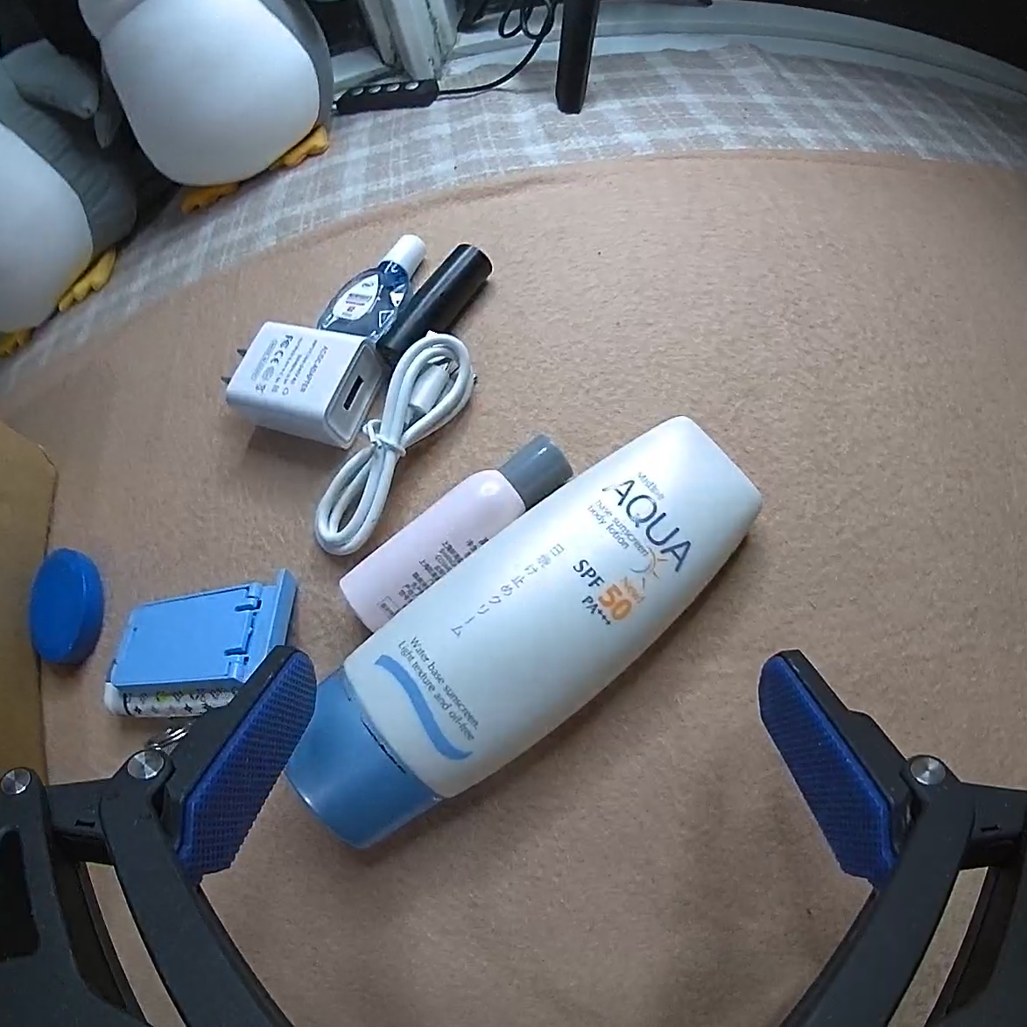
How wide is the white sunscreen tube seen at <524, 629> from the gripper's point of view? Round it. around 5 centimetres
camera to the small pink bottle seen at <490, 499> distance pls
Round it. around 14 centimetres
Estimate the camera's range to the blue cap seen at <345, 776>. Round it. around 11 centimetres
